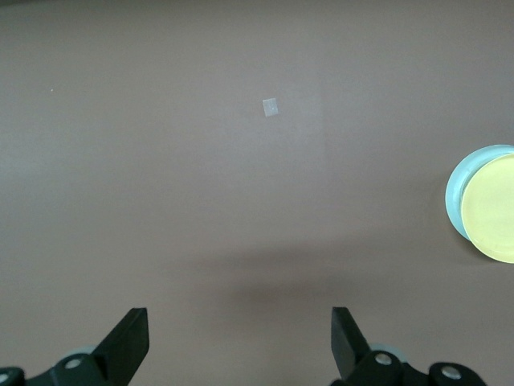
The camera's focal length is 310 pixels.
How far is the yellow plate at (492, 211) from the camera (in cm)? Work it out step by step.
Actual span ≈ 15.5 cm
Edge pixels: (487, 163), (487, 255)
Span in pixels = 255 - 163 = 92 px
Depth = focal length · actual span / span in pixels = 310 · 15.5 / 92 = 52.2 cm
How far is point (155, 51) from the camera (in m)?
0.558
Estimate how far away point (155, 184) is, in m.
0.580
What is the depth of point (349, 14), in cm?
52.9
